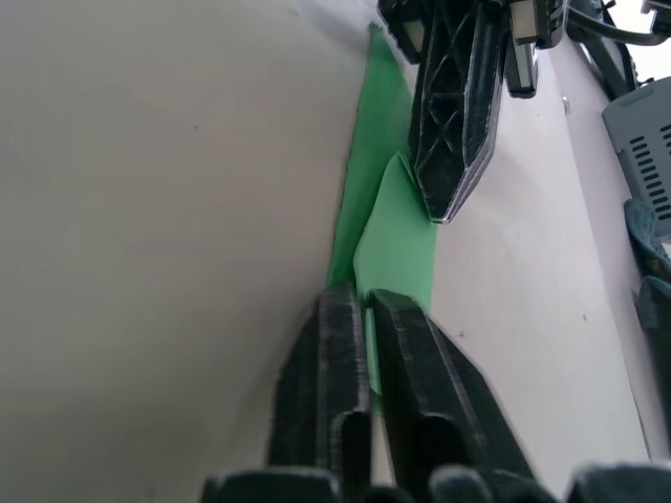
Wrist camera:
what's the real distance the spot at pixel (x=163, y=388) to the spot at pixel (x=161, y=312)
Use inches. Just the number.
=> 0.6
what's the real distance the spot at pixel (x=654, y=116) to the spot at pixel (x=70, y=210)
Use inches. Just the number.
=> 25.1
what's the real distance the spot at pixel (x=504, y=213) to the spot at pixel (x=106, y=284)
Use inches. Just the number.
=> 7.2
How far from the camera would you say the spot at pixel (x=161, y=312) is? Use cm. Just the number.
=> 8.1
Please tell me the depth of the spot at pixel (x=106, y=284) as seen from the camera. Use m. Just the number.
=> 0.076
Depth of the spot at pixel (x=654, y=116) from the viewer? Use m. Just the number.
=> 0.505
